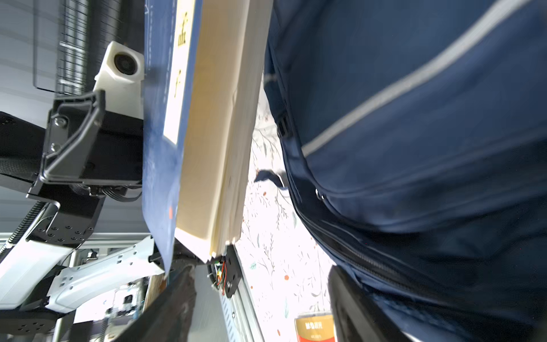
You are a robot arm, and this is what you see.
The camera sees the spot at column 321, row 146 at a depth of 17.0 centimetres.
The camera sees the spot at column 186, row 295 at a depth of 7.7 centimetres.
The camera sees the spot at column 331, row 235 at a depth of 15.8 centimetres.
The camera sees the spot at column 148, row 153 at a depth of 15.6 centimetres.
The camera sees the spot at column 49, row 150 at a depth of 15.0 centimetres.
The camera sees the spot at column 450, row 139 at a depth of 9.7 centimetres.
